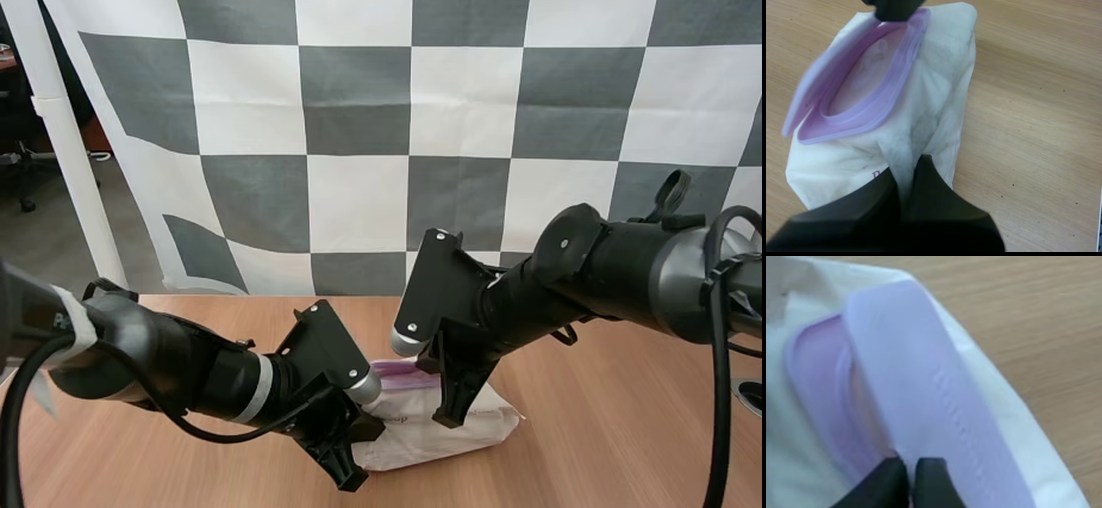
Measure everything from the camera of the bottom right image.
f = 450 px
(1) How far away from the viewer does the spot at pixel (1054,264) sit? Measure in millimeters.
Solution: 281 mm
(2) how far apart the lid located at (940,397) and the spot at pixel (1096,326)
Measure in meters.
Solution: 0.173 m
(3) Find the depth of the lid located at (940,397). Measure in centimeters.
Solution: 14.6 cm
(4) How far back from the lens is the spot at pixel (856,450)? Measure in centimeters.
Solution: 13.5 cm
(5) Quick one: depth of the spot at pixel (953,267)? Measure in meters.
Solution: 0.262 m
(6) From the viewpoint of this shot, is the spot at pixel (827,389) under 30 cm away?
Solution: yep
